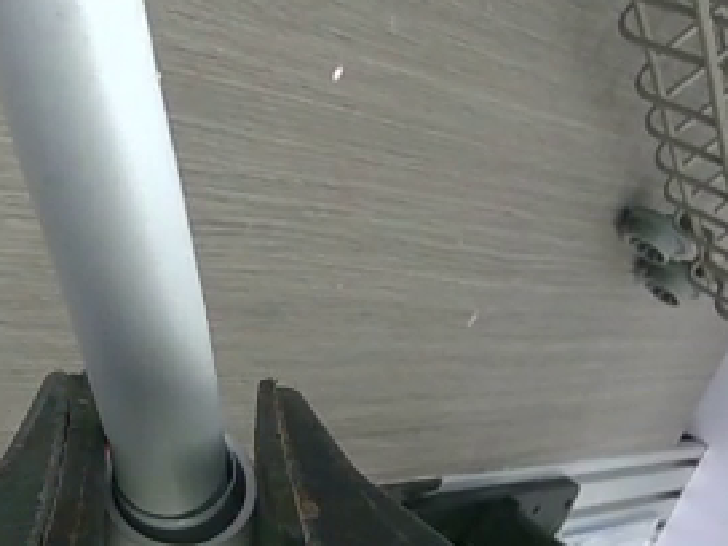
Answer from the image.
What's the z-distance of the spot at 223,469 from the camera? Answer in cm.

It's about 13.1 centimetres away.

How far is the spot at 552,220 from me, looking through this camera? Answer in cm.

Roughly 54.4 centimetres from the viewpoint.

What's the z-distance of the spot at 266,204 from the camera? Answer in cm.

I'd say 38.8 centimetres.

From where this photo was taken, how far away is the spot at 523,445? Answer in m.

The depth is 0.640 metres.

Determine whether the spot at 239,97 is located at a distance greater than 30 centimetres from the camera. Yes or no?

yes

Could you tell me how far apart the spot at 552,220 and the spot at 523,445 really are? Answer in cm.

Looks like 16.0 centimetres.

